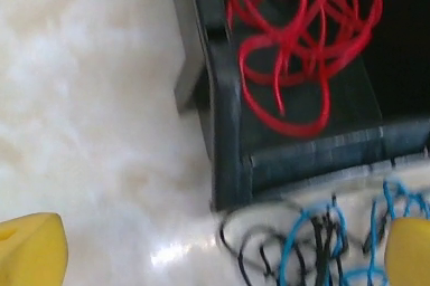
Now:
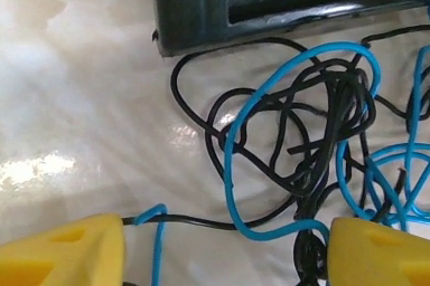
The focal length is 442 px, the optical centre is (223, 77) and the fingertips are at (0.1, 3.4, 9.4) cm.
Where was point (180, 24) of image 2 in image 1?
[226, 197]
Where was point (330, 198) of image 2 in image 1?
out of view
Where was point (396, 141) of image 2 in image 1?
[361, 266]
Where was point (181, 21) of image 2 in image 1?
[226, 196]
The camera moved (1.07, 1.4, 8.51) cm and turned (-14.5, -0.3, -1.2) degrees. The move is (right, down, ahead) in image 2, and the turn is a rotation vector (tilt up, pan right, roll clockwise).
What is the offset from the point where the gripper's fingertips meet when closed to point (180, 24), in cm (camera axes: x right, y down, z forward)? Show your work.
Same point in image 1: (226, 197)
Lens distortion: small
Without the rotation = (226, 197) rotated by (14.5, 0.3, 1.2) degrees = (227, 82)
Disparity in y = 82 - 24 = 58 px
Pixels from centre = 82 - 77 = 5 px
Depth = (focal length * move down - pixels from centre * move ahead) / disparity = (442 * 1.4 - 5 * 8.51) / 58 = (618.8 - 42.55) / 58 = 576.25 / 58 = 9.9 cm
Right of the camera = (x - centre x) * depth / focal length = (180 - 223) * 9.9 / 442 = -1.0 cm
Down from the camera = (y - centre y) * depth / focal length = (24 - 77) * 9.9 / 442 = -1.2 cm
Offset = (right, down, depth) - fingertips = (-1.0, -1.2, 9.9) - (0.1, 3.4, 9.4) = (-1.1, -4.6, 0.5) cm
Between the fingers? no
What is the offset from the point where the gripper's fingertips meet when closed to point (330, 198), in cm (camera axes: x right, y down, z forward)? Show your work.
Same point in image 1: out of view, so can't triangulate
Depth ≈ 13.3 cm
Right of the camera = (x - centre x) * depth / focal length = (330 - 223) * 13.3 / 442 = 3.2 cm
Down from the camera = (y - centre y) * depth / focal length = (198 - 77) * 13.3 / 442 = 3.6 cm
Offset = (right, down, depth) - fingertips = (3.2, 3.6, 13.3) - (0.1, 3.4, 9.4) = (3.1, 0.2, 3.9) cm
Between the fingers? no
